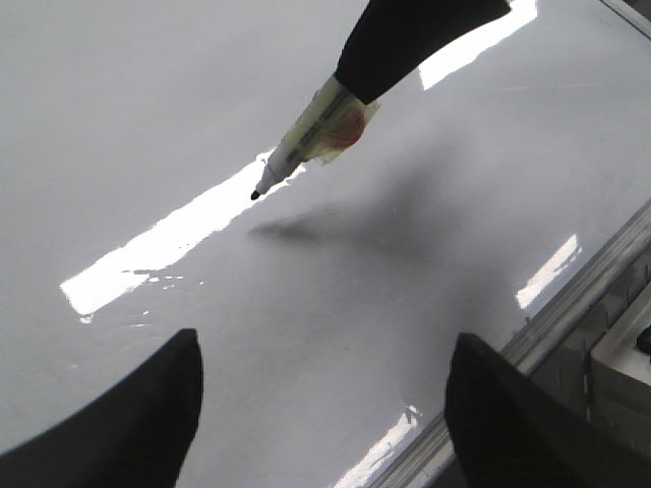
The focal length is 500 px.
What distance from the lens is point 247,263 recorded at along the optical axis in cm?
27.8

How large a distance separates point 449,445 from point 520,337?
7.8 centimetres

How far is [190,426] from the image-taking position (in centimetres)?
10.6

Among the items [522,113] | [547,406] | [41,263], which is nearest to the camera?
[547,406]

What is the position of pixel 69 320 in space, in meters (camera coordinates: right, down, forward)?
(-0.124, 0.047, 0.244)

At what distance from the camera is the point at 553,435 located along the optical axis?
75mm

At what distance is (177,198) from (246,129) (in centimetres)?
6.6

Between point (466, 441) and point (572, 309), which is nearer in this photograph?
point (466, 441)

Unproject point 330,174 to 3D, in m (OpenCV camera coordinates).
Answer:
(0.003, -0.031, 0.318)

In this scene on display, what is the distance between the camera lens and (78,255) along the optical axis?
0.852 ft

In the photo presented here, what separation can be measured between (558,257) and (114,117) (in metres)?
0.290

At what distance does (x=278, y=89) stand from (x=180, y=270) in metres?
0.144

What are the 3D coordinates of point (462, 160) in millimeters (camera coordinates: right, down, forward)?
(94, -44, 348)

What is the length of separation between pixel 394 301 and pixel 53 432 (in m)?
0.229

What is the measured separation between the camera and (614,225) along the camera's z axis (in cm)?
34.9

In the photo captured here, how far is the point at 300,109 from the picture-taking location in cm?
33.7

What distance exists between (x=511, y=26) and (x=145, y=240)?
34.8 cm

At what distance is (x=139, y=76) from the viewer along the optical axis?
320 mm

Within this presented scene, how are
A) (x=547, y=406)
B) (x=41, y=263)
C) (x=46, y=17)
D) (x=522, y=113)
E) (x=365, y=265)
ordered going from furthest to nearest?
(x=522, y=113) > (x=46, y=17) > (x=365, y=265) > (x=41, y=263) > (x=547, y=406)

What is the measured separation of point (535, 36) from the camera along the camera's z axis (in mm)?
434

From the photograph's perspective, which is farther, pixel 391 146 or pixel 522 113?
pixel 522 113

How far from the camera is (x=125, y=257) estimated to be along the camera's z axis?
0.867 ft

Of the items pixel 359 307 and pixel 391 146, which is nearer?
pixel 359 307
